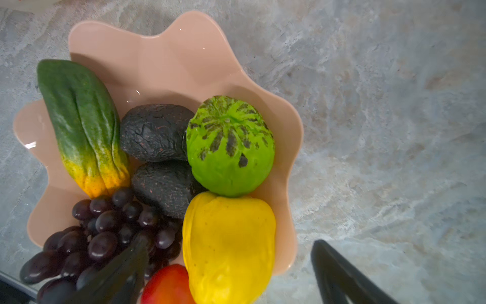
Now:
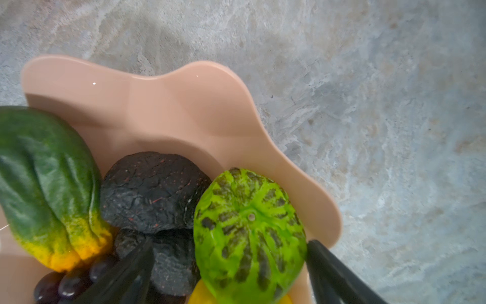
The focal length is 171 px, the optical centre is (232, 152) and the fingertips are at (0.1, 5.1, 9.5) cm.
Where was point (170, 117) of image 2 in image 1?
[171, 72]
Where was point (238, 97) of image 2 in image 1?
[215, 40]
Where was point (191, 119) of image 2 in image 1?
[187, 71]
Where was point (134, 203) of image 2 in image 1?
[143, 129]
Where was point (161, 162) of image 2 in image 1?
[165, 105]
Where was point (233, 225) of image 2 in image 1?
[212, 123]
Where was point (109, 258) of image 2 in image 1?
[126, 189]
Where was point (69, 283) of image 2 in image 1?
[97, 202]
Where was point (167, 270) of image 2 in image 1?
[170, 190]
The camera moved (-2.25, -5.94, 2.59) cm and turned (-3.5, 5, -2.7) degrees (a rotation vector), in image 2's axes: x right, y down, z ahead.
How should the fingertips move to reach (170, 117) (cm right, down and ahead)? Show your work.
In image 1: (171, 72)
Lens distortion: small
Corrected for the turn = (171, 72) rotated by (3.5, -5, 2.7) degrees = (156, 52)
Shift in y = 52 - 117 = -65 px
Pixels from centre = 52 - 152 = -100 px
Depth = (focal length * move down - pixels from centre * move ahead) / shift = (171 * (-5.94) - (-100) * 2.59) / (-65) = (-1015.74 - (-259)) / (-65) = -756.74 / (-65) = 11.6 cm
Right of the camera ≈ -4.2 cm
Down from the camera ≈ -2.2 cm
From the fingertips = (right, down, depth) - fingertips = (-4.2, -2.2, 11.6) - (0.1, 5.1, 9.5) = (-4.3, -7.3, 2.1) cm
If I closed now, would that point be between the fingertips? no
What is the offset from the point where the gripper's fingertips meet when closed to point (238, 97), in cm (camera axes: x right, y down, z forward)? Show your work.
In image 1: (215, 40)
Lens distortion: small, but non-square pixels can throw off triangulation
Depth ≈ 9.6 cm
Right of the camera ≈ 0.3 cm
Down from the camera ≈ -2.9 cm
From the fingertips = (right, down, depth) - fingertips = (0.3, -2.9, 9.6) - (0.1, 5.1, 9.5) = (0.2, -8.0, 0.1) cm
If I closed now, would that point be between the fingertips? no
